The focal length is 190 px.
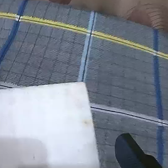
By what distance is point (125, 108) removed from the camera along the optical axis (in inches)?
8.36

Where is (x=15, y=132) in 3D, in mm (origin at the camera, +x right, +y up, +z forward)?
(-40, -30, 106)

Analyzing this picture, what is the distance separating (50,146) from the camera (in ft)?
0.358

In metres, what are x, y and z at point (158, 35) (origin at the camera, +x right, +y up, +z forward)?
(0.124, 0.077, 0.288)

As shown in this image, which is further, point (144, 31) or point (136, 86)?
point (144, 31)

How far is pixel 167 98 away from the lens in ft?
0.769

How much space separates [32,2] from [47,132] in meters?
0.223

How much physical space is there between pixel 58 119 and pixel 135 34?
21.0 centimetres

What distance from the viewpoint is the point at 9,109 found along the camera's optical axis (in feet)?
0.361

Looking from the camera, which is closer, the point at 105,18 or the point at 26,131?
the point at 26,131

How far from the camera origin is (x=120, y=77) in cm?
23.7

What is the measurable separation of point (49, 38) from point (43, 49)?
0.020 m

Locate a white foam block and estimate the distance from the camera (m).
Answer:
(40,135), 0.110 m

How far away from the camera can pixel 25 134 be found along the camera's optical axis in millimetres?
107

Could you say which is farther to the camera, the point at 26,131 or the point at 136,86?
the point at 136,86

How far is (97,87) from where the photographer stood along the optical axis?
0.220m

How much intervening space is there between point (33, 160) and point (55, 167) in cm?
1.4

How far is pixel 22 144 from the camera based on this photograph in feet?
0.343
